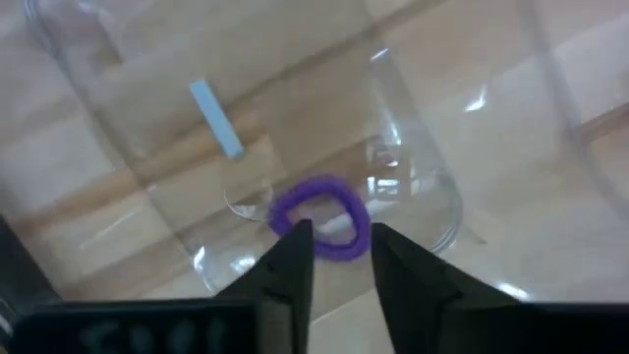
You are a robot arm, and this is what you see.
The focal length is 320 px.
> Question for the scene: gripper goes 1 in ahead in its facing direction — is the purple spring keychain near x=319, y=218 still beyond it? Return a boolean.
True
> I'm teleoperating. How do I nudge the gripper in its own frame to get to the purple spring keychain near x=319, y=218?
Left 0.3 in, down 1.0 in, forward 2.4 in
